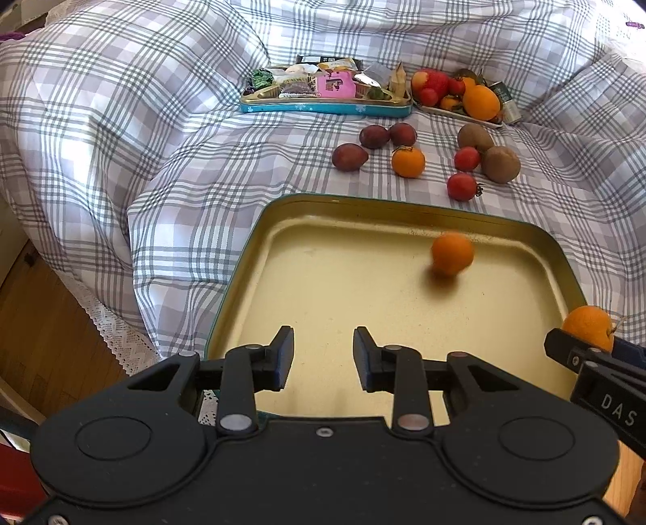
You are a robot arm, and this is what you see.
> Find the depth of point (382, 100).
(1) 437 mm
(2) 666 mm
1
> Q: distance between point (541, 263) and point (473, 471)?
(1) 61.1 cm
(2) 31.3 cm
2
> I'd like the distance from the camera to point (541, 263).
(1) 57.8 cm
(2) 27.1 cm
2
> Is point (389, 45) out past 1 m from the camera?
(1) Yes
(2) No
2
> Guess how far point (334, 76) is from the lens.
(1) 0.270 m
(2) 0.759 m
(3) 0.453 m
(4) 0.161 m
3
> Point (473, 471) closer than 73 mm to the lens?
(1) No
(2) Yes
2
